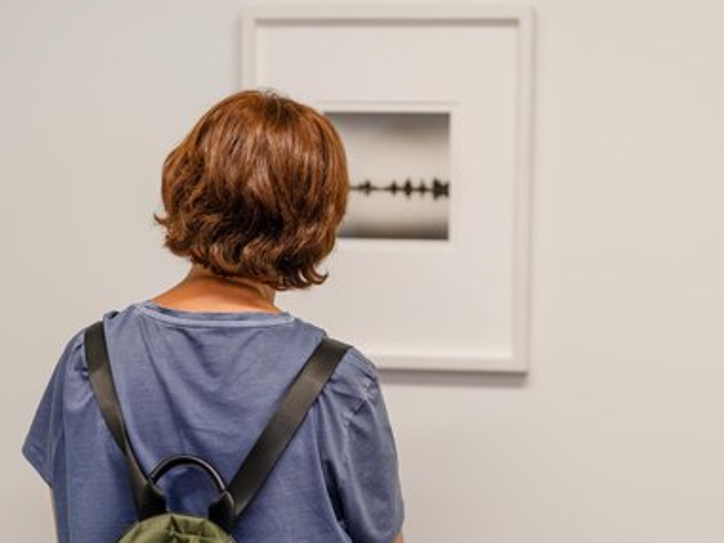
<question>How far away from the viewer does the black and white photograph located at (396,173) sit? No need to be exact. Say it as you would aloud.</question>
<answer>Two hundred eighty-one centimetres</answer>
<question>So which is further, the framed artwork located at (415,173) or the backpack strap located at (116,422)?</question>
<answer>The framed artwork</answer>
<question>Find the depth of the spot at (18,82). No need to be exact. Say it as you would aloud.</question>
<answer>Two hundred eighty-eight centimetres</answer>
